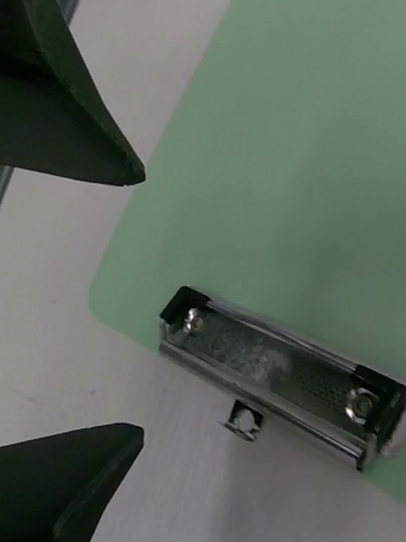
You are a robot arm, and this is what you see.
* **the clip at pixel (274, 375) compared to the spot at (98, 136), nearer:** the spot at (98, 136)
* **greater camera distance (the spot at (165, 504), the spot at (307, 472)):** the spot at (165, 504)
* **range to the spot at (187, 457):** 17.7 cm
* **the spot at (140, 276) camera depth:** 22.6 cm
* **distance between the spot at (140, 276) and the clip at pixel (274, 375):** 8.4 cm
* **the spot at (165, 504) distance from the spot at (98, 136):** 12.8 cm
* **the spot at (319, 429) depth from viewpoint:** 15.2 cm
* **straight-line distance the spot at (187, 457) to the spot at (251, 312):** 5.6 cm
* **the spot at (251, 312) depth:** 18.3 cm
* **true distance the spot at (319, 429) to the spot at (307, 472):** 1.3 cm
